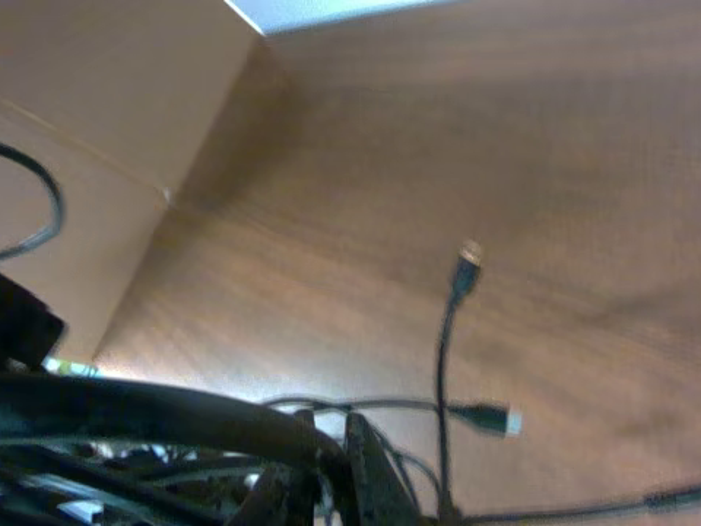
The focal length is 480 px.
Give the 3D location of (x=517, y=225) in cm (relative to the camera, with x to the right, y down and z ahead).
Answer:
(17.1, -3.8, 49.1)

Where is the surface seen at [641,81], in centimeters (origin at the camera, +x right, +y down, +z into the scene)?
(28.4, -17.8, 46.8)

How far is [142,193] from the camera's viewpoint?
0.95 metres

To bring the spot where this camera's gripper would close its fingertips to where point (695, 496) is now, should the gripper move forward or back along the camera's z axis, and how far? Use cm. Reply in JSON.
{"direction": "forward", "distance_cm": 23.6}

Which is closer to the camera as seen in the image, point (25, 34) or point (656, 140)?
point (656, 140)

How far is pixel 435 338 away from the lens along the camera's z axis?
501mm

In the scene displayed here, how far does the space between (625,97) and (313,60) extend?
0.57m

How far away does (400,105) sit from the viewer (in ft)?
2.21

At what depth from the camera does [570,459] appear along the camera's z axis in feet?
1.26

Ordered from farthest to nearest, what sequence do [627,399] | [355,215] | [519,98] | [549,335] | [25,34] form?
[25,34] → [355,215] → [519,98] → [549,335] → [627,399]

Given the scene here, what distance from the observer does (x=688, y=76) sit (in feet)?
1.45

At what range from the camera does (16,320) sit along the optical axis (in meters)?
0.21

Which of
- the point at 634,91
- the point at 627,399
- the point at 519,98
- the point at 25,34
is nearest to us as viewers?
the point at 627,399

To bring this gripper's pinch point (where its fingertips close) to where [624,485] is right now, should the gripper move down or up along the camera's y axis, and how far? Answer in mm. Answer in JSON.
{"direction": "down", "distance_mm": 131}

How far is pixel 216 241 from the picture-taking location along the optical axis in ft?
2.77

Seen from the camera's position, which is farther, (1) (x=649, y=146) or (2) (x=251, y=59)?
(2) (x=251, y=59)

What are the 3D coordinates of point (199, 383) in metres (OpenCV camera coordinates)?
(-0.233, 0.185, 0.721)

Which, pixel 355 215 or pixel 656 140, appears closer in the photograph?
pixel 656 140

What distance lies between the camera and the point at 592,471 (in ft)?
1.22

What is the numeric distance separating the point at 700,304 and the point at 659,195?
0.10m

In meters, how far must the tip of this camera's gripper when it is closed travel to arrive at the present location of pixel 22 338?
0.18

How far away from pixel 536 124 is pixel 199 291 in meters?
0.59

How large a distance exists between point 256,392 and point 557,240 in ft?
1.38

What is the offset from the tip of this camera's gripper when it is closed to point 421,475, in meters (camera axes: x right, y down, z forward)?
(0.070, 0.169, 0.360)

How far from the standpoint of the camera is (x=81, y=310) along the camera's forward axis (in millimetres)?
925

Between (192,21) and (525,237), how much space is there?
0.81 m

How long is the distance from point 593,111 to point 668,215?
5.54 inches
